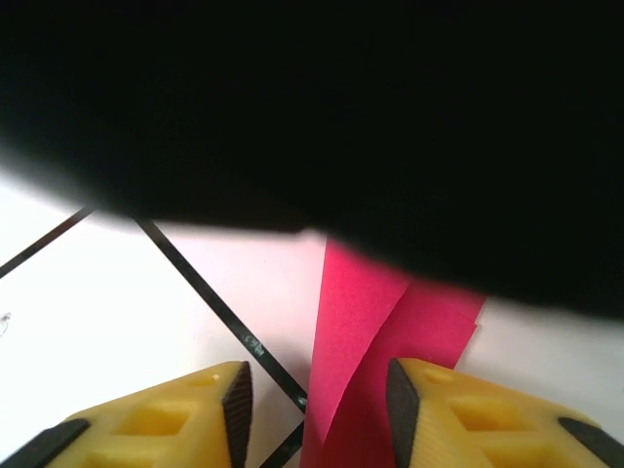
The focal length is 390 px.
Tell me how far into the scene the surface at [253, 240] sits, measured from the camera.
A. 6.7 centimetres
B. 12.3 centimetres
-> B
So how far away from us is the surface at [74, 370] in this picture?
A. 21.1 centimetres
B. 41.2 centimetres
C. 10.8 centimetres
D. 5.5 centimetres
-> C
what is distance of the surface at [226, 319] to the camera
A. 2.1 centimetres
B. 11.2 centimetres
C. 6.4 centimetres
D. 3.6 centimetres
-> B
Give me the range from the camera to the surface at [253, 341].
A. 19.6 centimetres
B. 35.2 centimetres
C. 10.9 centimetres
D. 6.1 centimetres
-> C
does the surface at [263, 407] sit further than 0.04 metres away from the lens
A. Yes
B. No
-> A
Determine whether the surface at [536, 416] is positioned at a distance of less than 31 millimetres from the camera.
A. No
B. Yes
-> A
